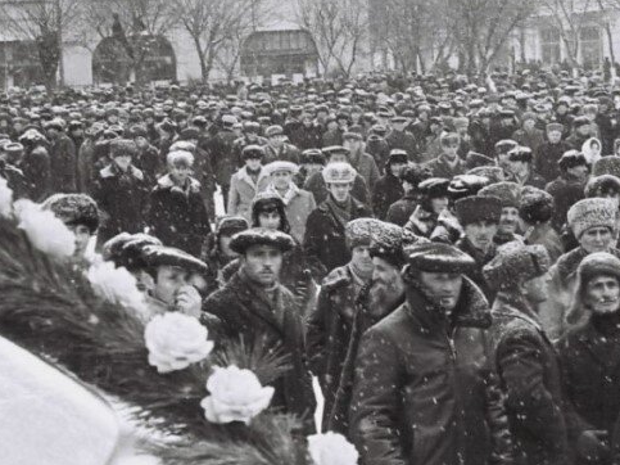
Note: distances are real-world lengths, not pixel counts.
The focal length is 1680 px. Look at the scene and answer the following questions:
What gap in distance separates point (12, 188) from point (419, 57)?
151ft

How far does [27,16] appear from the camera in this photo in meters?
54.2

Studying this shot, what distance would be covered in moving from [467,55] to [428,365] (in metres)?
40.6

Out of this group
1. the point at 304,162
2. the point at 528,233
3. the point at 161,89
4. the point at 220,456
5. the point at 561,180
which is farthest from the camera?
the point at 161,89

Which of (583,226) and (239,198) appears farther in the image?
(239,198)

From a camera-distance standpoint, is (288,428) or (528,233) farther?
(528,233)

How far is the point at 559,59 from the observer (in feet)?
232

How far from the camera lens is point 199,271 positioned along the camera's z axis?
648 cm

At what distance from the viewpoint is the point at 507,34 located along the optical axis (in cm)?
4554

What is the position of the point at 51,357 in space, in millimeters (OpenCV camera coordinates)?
(-316, 153, 2088)

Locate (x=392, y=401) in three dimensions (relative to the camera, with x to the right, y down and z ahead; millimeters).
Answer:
(262, 536, 5349)

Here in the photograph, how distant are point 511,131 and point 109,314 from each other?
711 inches

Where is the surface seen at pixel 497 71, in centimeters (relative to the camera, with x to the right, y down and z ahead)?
(529, -454, 4705)

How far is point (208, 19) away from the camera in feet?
173

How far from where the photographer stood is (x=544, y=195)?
29.9ft

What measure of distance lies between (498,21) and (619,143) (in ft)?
97.2

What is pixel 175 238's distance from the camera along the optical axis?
39.6 ft

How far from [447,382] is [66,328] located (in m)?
3.37

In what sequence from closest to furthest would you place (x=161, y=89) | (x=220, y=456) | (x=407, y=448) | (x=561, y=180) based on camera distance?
1. (x=220, y=456)
2. (x=407, y=448)
3. (x=561, y=180)
4. (x=161, y=89)

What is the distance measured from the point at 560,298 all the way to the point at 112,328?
16.8ft

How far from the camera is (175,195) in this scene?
12235 millimetres

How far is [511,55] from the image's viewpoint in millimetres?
58605
